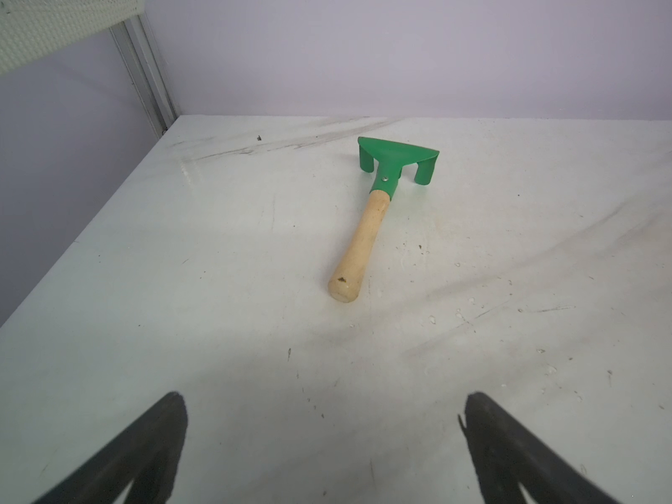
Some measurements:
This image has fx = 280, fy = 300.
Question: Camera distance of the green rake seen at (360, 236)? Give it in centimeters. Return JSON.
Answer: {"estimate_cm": 20.7}

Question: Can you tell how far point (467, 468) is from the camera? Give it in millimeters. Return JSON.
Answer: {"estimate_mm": 141}

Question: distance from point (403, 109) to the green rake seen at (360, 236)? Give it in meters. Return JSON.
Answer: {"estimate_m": 0.267}

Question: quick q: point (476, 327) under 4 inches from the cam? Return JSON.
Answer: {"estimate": false}

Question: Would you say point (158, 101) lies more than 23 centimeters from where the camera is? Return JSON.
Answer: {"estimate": true}

